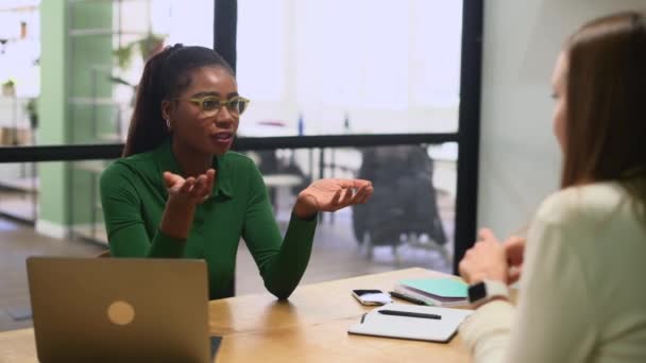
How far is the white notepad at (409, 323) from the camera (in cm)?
169.2
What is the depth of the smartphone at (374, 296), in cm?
192.2
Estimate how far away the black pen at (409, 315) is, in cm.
176.6
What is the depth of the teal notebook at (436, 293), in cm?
194.9
